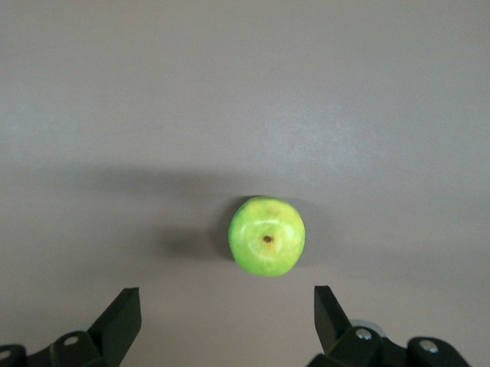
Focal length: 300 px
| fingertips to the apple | 3 centimetres right, then 0 centimetres up, then 12 centimetres forward |
